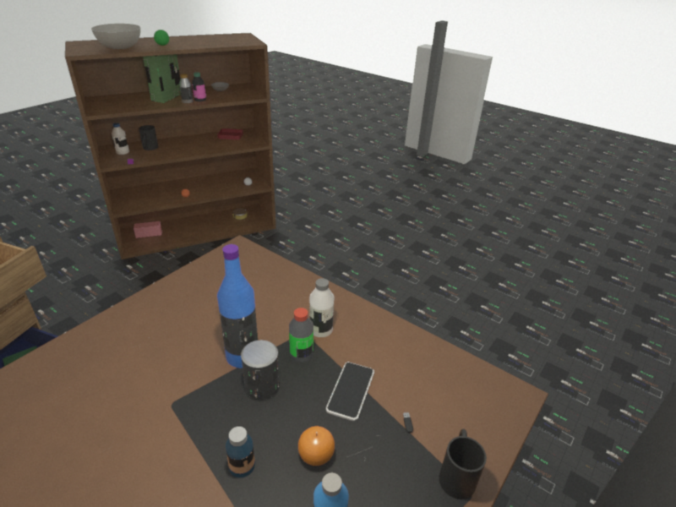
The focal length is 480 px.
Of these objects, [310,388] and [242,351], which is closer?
[242,351]

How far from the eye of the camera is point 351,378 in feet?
3.464

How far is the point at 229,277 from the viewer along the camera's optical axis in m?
0.958

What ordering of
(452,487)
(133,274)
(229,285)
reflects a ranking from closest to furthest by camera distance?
1. (452,487)
2. (229,285)
3. (133,274)

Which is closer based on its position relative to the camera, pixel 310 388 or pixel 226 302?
pixel 226 302

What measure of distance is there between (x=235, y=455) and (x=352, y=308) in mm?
522

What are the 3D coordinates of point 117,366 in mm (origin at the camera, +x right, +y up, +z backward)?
(-494, -252, -1070)

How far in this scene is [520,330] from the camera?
87.18 inches

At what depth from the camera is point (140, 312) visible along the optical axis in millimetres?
1215

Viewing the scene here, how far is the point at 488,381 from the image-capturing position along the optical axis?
1.073m

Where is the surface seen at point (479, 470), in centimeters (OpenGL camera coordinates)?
(23.8, -36.4, -80.4)

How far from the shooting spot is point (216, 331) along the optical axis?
3.836ft

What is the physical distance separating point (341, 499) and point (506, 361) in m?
1.504

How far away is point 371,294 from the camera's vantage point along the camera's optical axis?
7.836 ft

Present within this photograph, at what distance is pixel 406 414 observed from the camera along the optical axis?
0.986 meters

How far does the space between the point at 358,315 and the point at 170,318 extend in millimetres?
475

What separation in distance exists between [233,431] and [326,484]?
20.0cm

